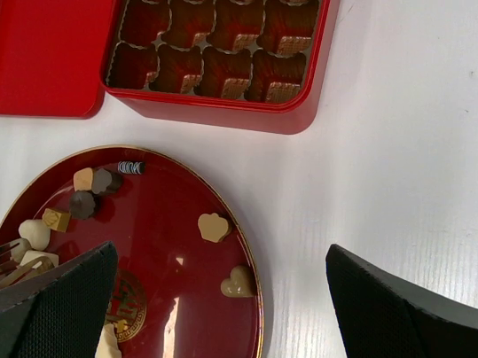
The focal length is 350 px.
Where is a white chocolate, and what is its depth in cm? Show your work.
Pixel: (33, 230)
Edge pixels: (25, 221), (47, 244)
Apparent span = sqrt((47 - 25)^2 + (244 - 221)^2) = 32 px
True span: about 3.2 cm
Distance from the camera = focal length * true span / apparent span = 350 * 3.2 / 32 = 35.0 cm
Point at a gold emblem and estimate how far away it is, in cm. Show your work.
Pixel: (128, 305)
Edge pixels: (119, 341), (136, 277)
Apparent span = sqrt((136 - 119)^2 + (341 - 277)^2) = 66 px
True span: about 6.3 cm
Distance from the camera = focal length * true span / apparent span = 350 * 6.3 / 66 = 33.4 cm
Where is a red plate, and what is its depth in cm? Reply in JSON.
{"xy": [196, 334], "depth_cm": 30.4}
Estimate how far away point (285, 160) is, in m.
0.299
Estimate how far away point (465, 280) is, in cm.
24.8
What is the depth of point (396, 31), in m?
0.280
